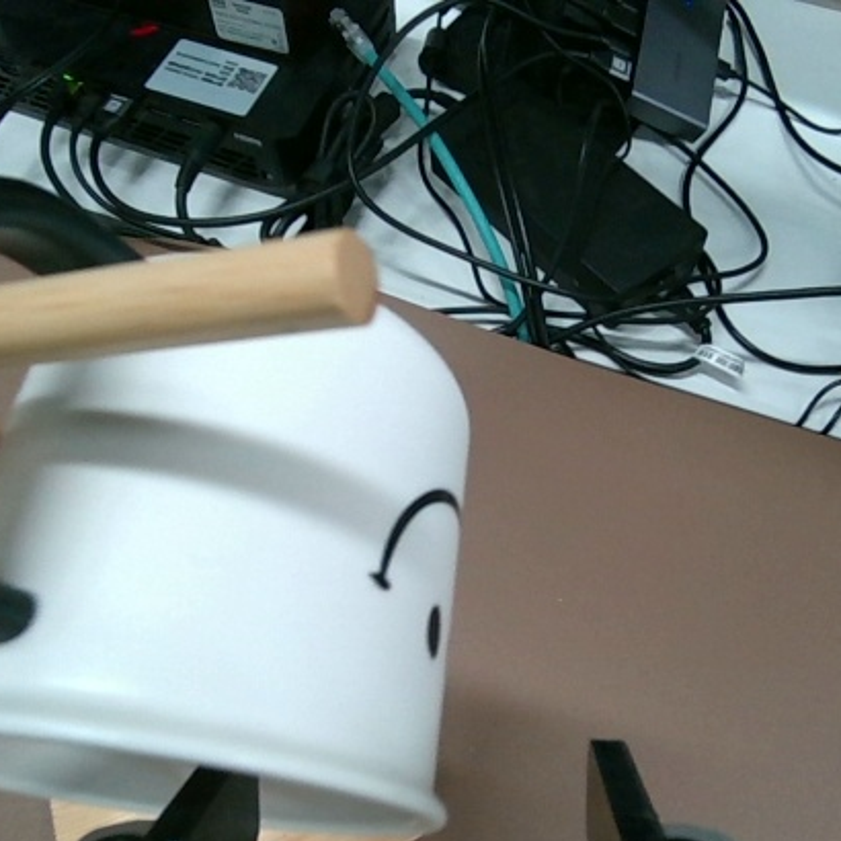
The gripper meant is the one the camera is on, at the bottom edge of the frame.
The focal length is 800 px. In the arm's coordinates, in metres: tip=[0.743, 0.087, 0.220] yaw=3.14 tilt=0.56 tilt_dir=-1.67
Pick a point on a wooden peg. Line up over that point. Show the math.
Wooden peg: pixel (154, 300)
Going straight down, the gripper lands at: (420, 801)
Offset right in the image ≈ -0.027 m
Offset up in the image ≈ 0.037 m
Image right, in the arm's axes = (cos(yaw), sin(yaw)) = (cos(3.14), sin(3.14)) = (-1.000, 0.002)
Image up, in the arm's axes = (-sin(yaw), cos(yaw)) = (-0.002, -1.000)
Move = offset right · image right + offset up · image up = -0.027 · (-1.000, 0.002) + 0.037 · (-0.002, -1.000) = (0.027, -0.037) m
Goal = tip + move = (0.743, 0.087) + (0.027, -0.037) = (0.770, 0.050) m
Length of the move = √(0.027² + (-0.037)²) = 0.046 m
Lined up to begin with (within 0.02 m)? 0.046 ≥ 0.02, so no
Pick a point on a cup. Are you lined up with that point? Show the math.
Cup: pixel (197, 552)
Going straight down, the gripper lands at: (420, 801)
Offset right in the image ≈ -0.030 m
Offset up in the image ≈ 0.025 m
Image right, in the arm's axes = (cos(yaw), sin(yaw)) = (cos(3.14), sin(3.14)) = (-1.000, 0.002)
Image up, in the arm's axes = (-sin(yaw), cos(yaw)) = (-0.002, -1.000)
Move = offset right · image right + offset up · image up = -0.030 · (-1.000, 0.002) + 0.025 · (-0.002, -1.000) = (0.030, -0.025) m
Goal = tip + move = (0.743, 0.087) + (0.030, -0.025) = (0.773, 0.062) m
Length of the move = √(0.030² + (-0.025)²) = 0.039 m
Lined up (within 0.02 m)? 0.039 ≥ 0.02, so no
